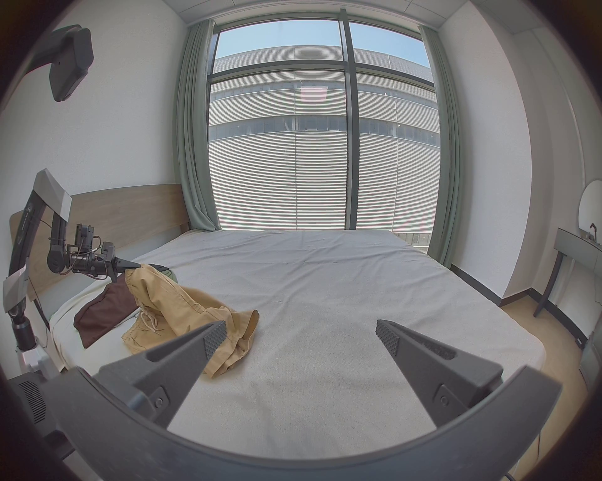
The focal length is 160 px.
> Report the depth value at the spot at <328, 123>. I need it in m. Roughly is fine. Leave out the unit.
1.3
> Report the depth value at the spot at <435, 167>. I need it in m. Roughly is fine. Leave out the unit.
1.3
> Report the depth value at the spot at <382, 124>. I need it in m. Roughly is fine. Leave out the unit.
1.2
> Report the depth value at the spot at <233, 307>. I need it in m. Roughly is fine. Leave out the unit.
0.5
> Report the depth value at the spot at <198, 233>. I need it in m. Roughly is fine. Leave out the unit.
1.3
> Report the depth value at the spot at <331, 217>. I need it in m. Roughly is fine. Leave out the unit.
1.6
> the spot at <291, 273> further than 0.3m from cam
Yes
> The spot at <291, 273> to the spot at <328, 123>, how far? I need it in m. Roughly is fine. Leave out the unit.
1.4
